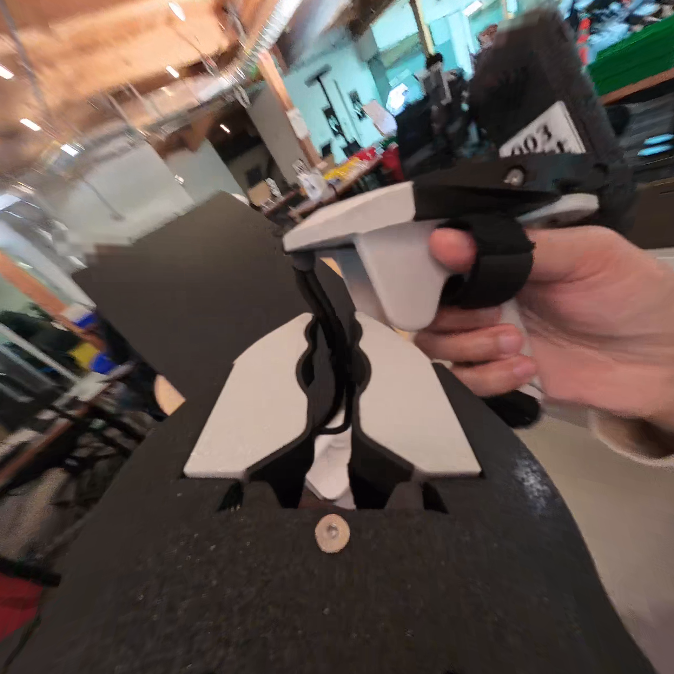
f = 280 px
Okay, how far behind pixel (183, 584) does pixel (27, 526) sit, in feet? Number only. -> 7.6
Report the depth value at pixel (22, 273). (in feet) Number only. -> 11.2
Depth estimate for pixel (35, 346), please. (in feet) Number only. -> 14.3
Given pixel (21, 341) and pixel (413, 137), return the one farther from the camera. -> pixel (21, 341)
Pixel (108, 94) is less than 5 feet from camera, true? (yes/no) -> no
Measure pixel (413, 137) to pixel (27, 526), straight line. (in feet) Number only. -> 15.4
